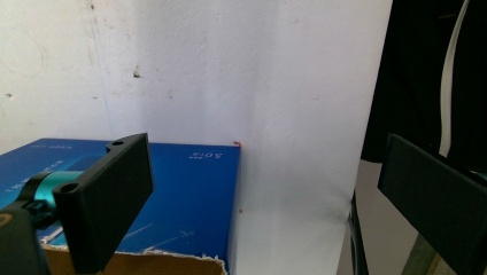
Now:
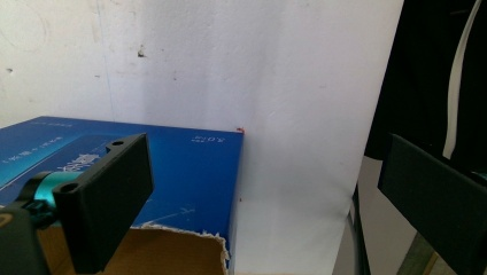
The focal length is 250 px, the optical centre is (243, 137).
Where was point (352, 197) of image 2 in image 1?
[350, 202]
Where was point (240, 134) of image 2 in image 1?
[237, 148]
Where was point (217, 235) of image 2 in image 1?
[216, 258]
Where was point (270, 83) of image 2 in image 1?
[264, 97]
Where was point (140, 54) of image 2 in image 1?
[136, 75]
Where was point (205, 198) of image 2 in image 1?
[203, 219]
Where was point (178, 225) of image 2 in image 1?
[178, 249]
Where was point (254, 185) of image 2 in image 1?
[253, 196]
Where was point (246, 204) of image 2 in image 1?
[246, 215]
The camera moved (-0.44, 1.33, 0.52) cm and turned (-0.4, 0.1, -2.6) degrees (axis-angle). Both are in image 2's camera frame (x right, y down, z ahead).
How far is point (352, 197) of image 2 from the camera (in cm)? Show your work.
Match in image 1: (350, 202)
Lens distortion: small
Corrected for the turn = (350, 202) rotated by (0.4, -0.1, 2.6) degrees = (346, 205)
Disparity in y = 205 − 197 = 8 px, too small to triangulate
Estimated depth ≈ 31.0 cm
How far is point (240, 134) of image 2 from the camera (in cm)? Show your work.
Match in image 1: (237, 148)
Lens distortion: small
Corrected for the turn = (237, 148) rotated by (0.4, -0.1, 2.6) degrees = (236, 146)
Disparity in y = 146 − 134 = 12 px
Pixels from centre = 146 − 137 = 9 px
Depth = (focal length × move down − pixels from centre × move ahead) ÷ disparity = (250 × 1.33 − 9 × 0.52) ÷ 12 = (332.5 − 4.68) ÷ 12 = 327.82 ÷ 12 = 27.3 cm
